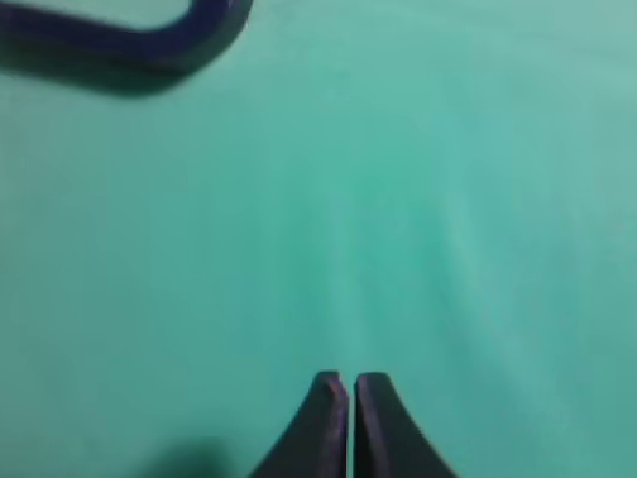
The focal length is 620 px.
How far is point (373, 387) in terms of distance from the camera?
10.6cm

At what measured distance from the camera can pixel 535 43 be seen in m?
0.205

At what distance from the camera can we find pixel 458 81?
0.674 feet

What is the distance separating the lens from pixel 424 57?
0.206 metres

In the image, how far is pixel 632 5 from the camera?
204 mm

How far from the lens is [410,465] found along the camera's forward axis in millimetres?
82

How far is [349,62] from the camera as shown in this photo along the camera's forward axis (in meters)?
0.207
